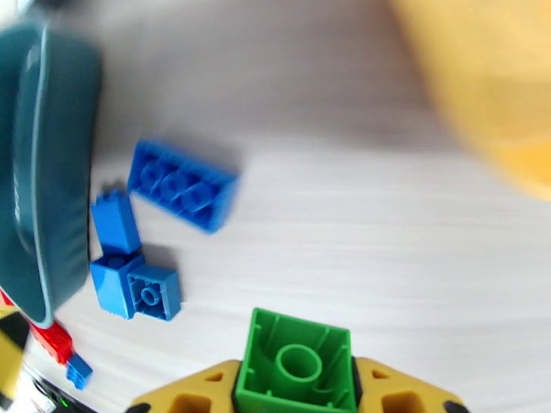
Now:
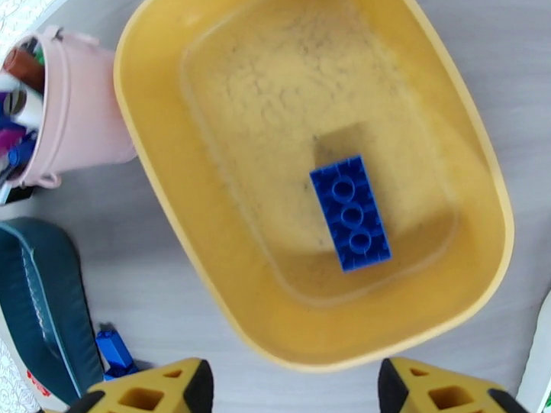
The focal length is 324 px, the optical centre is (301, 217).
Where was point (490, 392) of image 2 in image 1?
on the gripper
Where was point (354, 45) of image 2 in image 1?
out of view
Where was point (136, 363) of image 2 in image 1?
[145, 249]
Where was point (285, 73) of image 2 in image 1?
out of view
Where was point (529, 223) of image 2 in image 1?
out of view
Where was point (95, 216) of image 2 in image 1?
[156, 13]
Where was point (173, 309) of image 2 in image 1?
[247, 144]
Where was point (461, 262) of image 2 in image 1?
out of view
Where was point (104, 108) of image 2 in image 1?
out of view
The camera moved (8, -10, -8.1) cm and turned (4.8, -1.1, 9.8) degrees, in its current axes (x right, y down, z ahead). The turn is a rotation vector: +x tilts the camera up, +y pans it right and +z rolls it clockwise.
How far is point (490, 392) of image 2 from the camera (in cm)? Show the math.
Match in image 1: it moves with the camera, so can't triangulate
Depth ≈ 6.0 cm
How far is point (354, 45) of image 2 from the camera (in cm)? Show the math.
Match in image 1: out of view, so can't triangulate
Depth ≈ 17.9 cm
